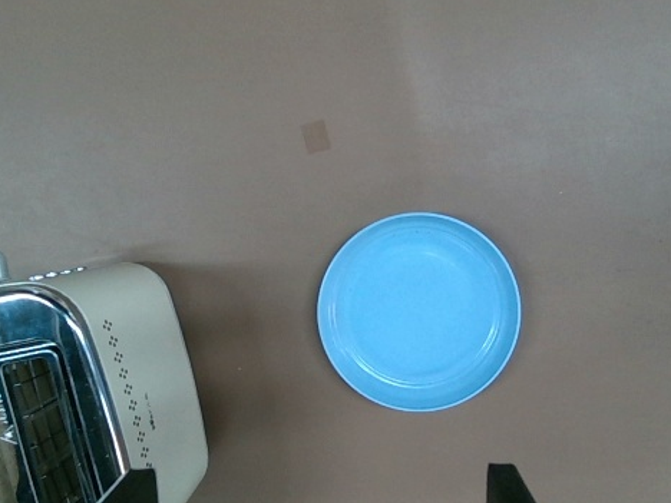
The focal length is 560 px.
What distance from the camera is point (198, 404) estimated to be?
568mm

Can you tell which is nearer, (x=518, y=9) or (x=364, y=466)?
(x=518, y=9)

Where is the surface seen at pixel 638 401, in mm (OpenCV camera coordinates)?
(312, 155, 551)

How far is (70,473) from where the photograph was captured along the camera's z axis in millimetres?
425

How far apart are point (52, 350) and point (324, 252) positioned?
0.261 meters

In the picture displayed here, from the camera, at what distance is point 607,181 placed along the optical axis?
0.538 meters

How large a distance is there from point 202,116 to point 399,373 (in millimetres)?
325

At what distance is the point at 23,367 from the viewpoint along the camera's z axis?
0.413 metres

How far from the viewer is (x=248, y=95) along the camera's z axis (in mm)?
559

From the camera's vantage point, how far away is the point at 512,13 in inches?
20.98

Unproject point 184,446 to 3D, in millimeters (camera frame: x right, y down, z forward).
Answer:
(-140, 181, 514)

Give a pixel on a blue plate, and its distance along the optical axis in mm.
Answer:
(420,310), 554 mm

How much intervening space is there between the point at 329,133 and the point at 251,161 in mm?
82

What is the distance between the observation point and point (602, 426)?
21.88 inches

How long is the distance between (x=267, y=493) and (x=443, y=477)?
189 mm

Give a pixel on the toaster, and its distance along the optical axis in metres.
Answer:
(149, 377), 0.478 metres

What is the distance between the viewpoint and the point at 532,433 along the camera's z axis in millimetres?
562
